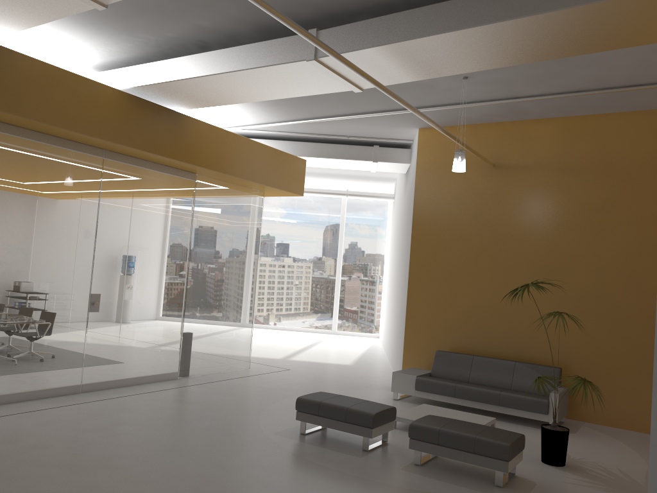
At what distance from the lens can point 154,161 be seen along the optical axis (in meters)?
8.36

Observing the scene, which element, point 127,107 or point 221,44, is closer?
point 221,44

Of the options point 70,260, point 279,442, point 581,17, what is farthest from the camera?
point 70,260

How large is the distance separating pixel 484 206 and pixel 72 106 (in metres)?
6.18

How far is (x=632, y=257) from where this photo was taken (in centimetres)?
802

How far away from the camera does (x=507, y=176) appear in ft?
29.7

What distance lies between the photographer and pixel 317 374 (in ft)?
34.1

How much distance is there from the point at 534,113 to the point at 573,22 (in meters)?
4.05

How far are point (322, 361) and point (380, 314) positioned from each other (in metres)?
6.00

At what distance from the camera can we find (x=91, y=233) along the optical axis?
7635 mm

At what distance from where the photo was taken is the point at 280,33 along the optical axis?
6.45 m

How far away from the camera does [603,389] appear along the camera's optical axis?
8074 mm

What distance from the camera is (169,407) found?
23.6 ft

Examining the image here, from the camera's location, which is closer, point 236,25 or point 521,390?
point 236,25

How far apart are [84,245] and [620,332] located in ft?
24.5

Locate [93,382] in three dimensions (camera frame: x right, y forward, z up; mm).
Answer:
(-3191, 7743, -1855)

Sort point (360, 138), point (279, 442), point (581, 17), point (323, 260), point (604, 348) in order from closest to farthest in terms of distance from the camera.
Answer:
point (581, 17), point (279, 442), point (604, 348), point (360, 138), point (323, 260)

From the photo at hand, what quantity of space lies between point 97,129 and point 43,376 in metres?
3.16

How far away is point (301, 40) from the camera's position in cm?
596

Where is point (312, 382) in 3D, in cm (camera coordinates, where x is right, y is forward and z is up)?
(-26, 955, -229)

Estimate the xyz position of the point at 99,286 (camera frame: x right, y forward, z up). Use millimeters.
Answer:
(-3128, 7758, -547)

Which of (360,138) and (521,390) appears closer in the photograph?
(521,390)

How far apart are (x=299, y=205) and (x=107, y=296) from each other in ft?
35.0
